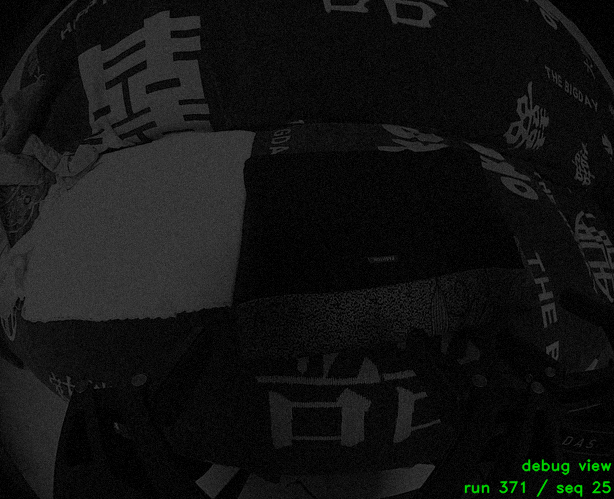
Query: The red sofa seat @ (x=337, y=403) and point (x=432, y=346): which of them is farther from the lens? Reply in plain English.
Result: Seen from the camera, of the red sofa seat @ (x=337, y=403) and point (x=432, y=346) the further one is the red sofa seat @ (x=337, y=403).
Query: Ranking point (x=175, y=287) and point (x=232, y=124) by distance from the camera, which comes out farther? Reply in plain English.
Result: Ranking point (x=175, y=287) and point (x=232, y=124) by depth, the farther comes out as point (x=232, y=124).
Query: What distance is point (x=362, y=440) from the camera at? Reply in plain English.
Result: The distance from the camera to point (x=362, y=440) is 14.7cm.
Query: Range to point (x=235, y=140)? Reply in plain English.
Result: Point (x=235, y=140) sits 34.2cm from the camera.
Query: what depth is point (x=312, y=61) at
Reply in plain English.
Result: Relative to the camera, point (x=312, y=61) sits at a depth of 27.7cm.
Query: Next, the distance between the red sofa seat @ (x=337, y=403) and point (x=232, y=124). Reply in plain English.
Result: Straight-line distance, the red sofa seat @ (x=337, y=403) to point (x=232, y=124): 44.9cm.
